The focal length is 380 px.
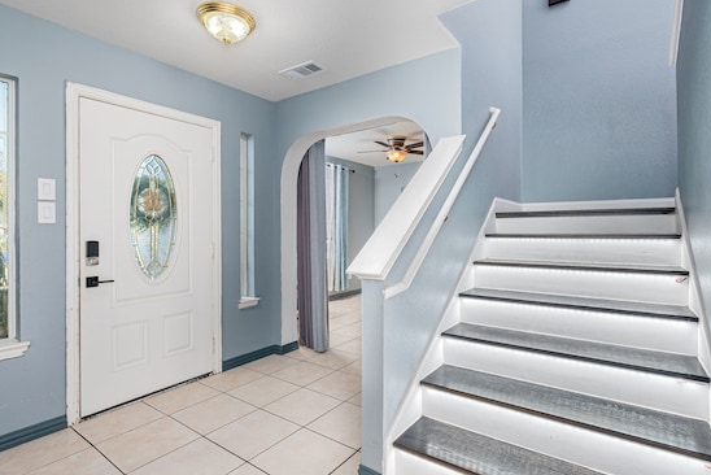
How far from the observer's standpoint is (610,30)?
11.4ft

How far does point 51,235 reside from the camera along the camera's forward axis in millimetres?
2331

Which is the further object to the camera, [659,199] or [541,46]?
[541,46]

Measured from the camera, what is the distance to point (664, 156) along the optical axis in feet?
10.8

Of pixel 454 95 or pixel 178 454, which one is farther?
pixel 454 95

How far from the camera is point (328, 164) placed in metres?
6.42

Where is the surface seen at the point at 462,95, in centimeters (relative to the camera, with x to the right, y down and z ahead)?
(73, -97, 255)

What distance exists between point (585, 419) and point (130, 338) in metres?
2.78

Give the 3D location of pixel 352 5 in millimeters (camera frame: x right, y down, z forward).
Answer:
(-16, -1306, 2110)

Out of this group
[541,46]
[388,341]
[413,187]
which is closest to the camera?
[388,341]

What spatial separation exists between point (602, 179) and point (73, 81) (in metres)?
4.30

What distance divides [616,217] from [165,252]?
10.8 feet

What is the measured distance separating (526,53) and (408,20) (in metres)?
2.33

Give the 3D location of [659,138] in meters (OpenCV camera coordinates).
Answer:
(2.71, -0.89, 3.29)

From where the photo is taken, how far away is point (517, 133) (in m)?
3.76

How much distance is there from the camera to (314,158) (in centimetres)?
401

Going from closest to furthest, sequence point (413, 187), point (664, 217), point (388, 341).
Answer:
point (388, 341)
point (413, 187)
point (664, 217)

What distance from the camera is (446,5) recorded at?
2121mm

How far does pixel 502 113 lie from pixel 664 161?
1505 millimetres

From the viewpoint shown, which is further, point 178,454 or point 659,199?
point 659,199

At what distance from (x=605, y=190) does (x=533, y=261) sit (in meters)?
1.62

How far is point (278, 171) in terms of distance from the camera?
12.1 feet

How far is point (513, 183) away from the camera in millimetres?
3600
